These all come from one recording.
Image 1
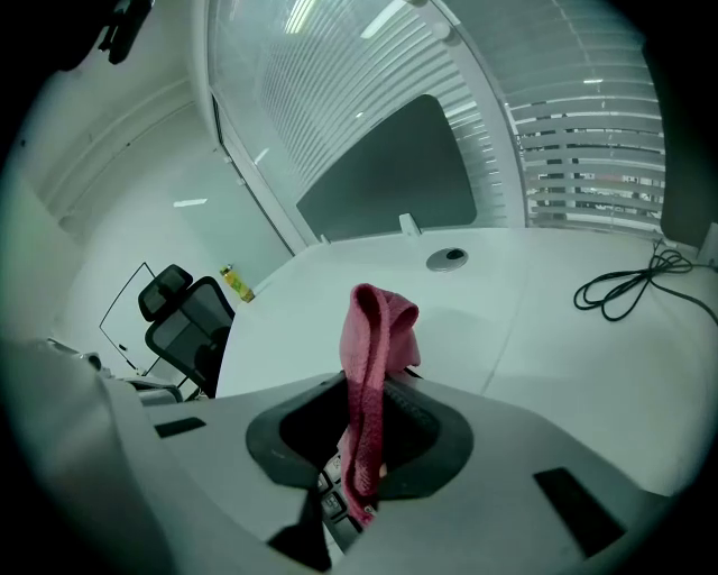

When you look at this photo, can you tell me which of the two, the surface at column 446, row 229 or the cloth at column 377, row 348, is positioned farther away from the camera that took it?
surface at column 446, row 229
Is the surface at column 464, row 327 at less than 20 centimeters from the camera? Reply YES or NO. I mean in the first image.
YES.
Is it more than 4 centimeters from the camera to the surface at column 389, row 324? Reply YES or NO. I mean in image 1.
YES.
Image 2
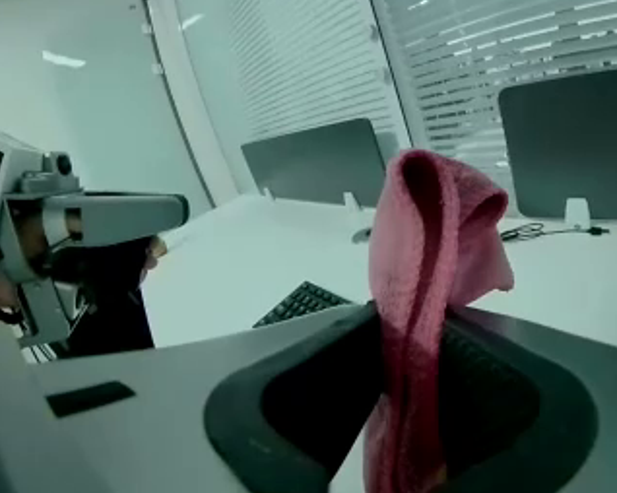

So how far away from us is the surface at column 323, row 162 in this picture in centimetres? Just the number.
82.2
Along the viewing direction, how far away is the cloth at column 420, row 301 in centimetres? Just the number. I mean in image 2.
9.8
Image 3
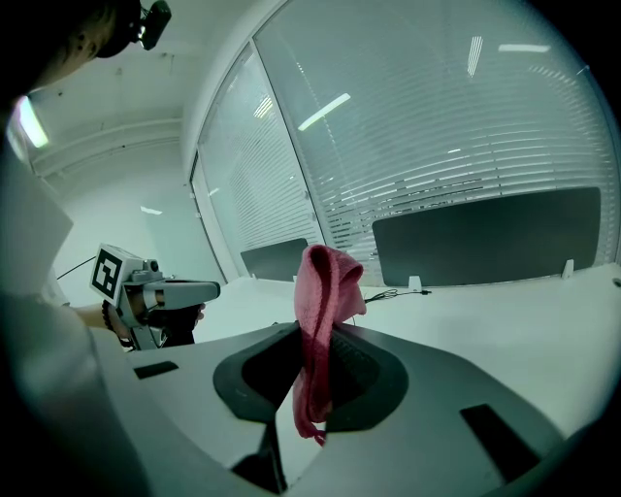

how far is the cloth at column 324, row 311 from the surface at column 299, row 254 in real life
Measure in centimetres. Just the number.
61.9
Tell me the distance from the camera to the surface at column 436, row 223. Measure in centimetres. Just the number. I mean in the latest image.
32.5
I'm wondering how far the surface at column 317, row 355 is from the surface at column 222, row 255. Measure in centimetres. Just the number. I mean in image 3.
231.0
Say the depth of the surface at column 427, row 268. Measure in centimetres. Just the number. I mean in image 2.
9.9
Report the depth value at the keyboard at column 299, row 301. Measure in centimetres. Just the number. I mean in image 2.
53.4
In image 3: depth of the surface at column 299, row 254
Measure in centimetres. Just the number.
71.2
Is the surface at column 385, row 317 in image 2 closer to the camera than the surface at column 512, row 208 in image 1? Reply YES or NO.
YES.
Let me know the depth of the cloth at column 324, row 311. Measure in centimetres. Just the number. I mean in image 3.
9.8
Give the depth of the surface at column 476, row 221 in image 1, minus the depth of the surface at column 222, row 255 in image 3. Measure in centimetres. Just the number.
-168.4
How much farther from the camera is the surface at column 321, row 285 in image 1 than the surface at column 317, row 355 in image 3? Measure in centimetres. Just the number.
33.8
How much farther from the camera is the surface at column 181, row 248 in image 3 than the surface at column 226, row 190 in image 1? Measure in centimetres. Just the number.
29.0
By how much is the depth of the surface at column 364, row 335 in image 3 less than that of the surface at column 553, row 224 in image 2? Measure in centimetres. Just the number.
31.3
